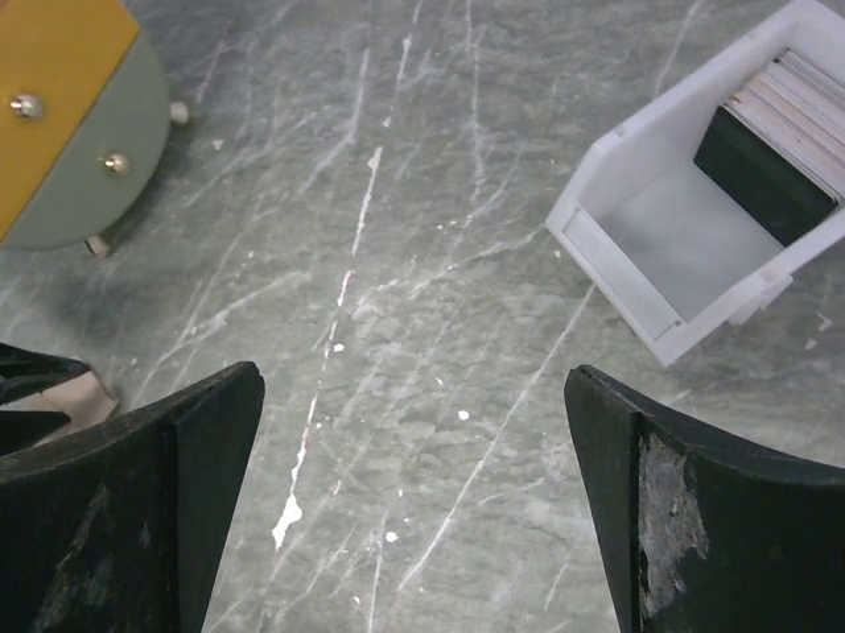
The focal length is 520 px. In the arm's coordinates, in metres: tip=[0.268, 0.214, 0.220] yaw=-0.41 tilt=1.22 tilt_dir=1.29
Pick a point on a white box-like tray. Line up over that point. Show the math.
White box-like tray: at (664, 243)
Where the gripper would land: (535, 433)
Offset right in the image ≈ 0.093 m
Offset up in the image ≈ 0.121 m
Image right, in the arm's axes = (cos(yaw), sin(yaw)) = (cos(-0.41), sin(-0.41)) = (0.917, -0.399)
Image up, in the arm's axes = (-sin(yaw), cos(yaw)) = (0.399, 0.917)
Move = offset right * image right + offset up * image up = 0.093 * (0.917, -0.399) + 0.121 * (0.399, 0.917) = (0.134, 0.074) m
Goal = tip + move = (0.268, 0.214) + (0.134, 0.074) = (0.402, 0.288) m
Distance to move = sqrt(0.134^2 + 0.074^2) = 0.153 m
Lined up already (within 0.02 m)? 0.153 >= 0.02, so no
